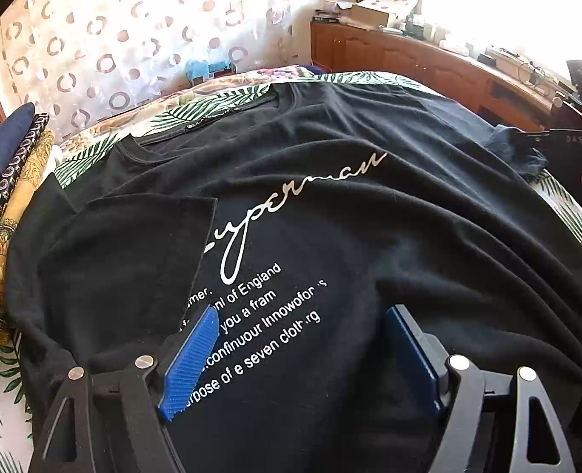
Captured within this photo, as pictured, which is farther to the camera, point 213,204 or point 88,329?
point 213,204

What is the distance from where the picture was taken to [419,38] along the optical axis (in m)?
1.116

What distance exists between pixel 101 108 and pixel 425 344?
2.038 meters

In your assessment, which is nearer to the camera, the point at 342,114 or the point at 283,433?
the point at 283,433

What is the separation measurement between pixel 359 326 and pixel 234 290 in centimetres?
6.1

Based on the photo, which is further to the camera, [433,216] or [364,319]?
[433,216]

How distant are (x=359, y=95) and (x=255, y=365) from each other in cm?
28.4

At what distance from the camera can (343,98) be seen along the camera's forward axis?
0.832ft

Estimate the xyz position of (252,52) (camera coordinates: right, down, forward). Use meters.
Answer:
(-0.288, -1.336, 1.558)

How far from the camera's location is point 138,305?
0.382ft

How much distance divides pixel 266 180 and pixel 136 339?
12.3 centimetres

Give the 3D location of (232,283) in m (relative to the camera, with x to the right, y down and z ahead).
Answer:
(-0.029, 0.023, 0.126)

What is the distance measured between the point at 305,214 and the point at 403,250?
0.194ft

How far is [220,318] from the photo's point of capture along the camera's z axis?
0.115 meters

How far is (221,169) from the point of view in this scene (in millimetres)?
178

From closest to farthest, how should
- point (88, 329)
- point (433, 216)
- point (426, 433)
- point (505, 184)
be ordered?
point (426, 433), point (88, 329), point (433, 216), point (505, 184)

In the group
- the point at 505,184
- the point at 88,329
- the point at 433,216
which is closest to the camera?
the point at 88,329

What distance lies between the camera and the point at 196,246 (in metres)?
0.140

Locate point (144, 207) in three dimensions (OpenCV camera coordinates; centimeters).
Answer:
(-9.6, -1.9, 15.2)

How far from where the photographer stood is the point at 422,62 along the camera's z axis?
3.403ft

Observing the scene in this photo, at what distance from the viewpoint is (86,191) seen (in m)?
0.177

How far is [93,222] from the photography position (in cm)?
14.6

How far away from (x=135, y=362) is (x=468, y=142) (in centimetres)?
28.2
